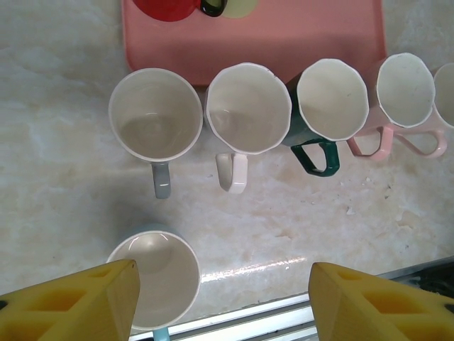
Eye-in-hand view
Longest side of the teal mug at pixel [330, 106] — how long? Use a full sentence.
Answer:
Along its longest axis, the teal mug at pixel [330, 106] measures 115 mm.
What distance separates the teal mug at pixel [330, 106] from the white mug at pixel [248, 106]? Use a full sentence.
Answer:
The distance from the teal mug at pixel [330, 106] to the white mug at pixel [248, 106] is 92 mm.
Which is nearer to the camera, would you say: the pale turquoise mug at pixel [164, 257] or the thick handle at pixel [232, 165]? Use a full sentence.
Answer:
Of the pale turquoise mug at pixel [164, 257] and the thick handle at pixel [232, 165], nearest the camera position is the thick handle.
